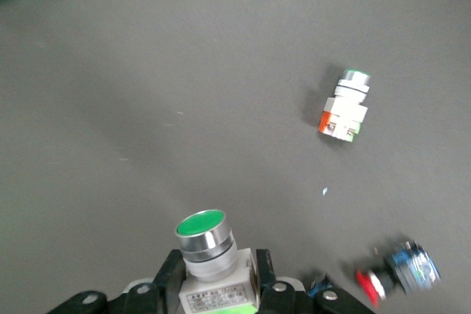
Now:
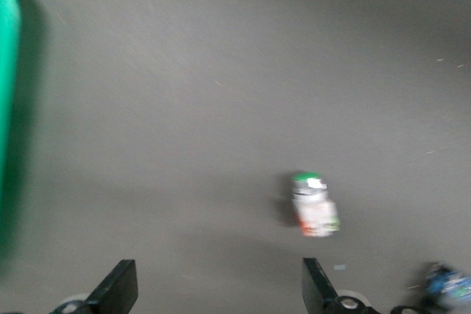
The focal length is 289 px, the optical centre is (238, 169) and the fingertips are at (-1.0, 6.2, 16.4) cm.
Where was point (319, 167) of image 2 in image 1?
[374, 66]
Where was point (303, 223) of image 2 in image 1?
[329, 114]
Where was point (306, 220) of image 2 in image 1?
[332, 113]
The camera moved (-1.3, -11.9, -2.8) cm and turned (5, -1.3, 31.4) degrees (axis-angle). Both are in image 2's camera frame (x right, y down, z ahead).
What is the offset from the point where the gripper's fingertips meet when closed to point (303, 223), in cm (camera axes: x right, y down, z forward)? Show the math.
Match in image 1: (329, 114)
Lens distortion: small
Corrected for the turn = (329, 114) rotated by (-5, 1.3, -31.4) degrees = (299, 98)
Parallax in y = 98 − 223 = -125 px
Pixels from centre = 98 − 169 = -71 px
Depth = (focal length × move down − pixels from centre × move ahead) ÷ parallax = (289 × (-11.9) − (-71) × (-2.8)) ÷ (-125) = (-3439.1 − 198.8) ÷ (-125) = -3637.9 ÷ (-125) = 29.1 cm
Right of the camera = (x − centre x) × depth ÷ focal length = (303 − 238) × 29.1 ÷ 289 = 6.5 cm
Down from the camera = (y − centre y) × depth ÷ focal length = (223 − 169) × 29.1 ÷ 289 = 5.4 cm
Offset = (right, down, depth) − fingertips = (6.5, 5.4, 29.1) − (-1.0, 6.2, 16.4) = (7.5, -0.8, 12.7) cm
Between the fingers? no
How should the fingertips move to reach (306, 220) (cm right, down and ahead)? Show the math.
Match in image 1: (332, 113)
Lens distortion: small
Corrected for the turn = (332, 113) rotated by (-5, 1.3, -31.4) degrees = (301, 96)
Parallax in y = 96 − 220 = -124 px
Pixels from centre = 96 − 169 = -73 px
Depth = (focal length × move down − pixels from centre × move ahead) ÷ parallax = (289 × (-11.9) − (-73) × (-2.8)) ÷ (-124) = (-3439.1 − 204.4) ÷ (-124) = -3643.5 ÷ (-124) = 29.4 cm
Right of the camera = (x − centre x) × depth ÷ focal length = (306 − 238) × 29.4 ÷ 289 = 6.9 cm
Down from the camera = (y − centre y) × depth ÷ focal length = (220 − 169) × 29.4 ÷ 289 = 5.2 cm
Offset = (right, down, depth) − fingertips = (6.9, 5.2, 29.4) − (-1.0, 6.2, 16.4) = (7.9, -1.0, 13.0) cm
Between the fingers? no
